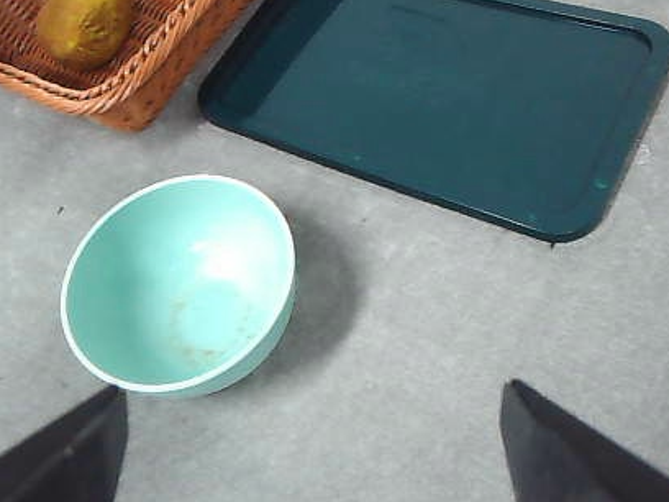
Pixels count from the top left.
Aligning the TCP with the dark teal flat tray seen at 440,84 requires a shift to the right.
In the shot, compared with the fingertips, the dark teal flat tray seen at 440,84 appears higher.
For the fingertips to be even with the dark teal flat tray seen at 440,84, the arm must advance 35.4 centimeters.
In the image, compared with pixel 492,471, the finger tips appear higher.
